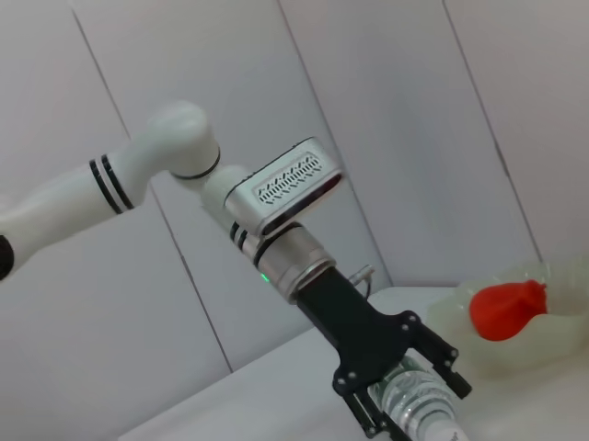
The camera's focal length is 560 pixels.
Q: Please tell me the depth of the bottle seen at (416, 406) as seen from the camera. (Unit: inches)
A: 17.9 inches
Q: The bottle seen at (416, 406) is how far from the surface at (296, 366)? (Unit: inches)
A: 16.6 inches
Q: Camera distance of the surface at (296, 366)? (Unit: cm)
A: 85.9 centimetres
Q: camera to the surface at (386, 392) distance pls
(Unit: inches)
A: 18.8 inches
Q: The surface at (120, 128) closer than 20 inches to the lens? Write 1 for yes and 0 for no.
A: 0
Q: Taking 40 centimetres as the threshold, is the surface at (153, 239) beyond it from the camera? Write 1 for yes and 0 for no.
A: 1
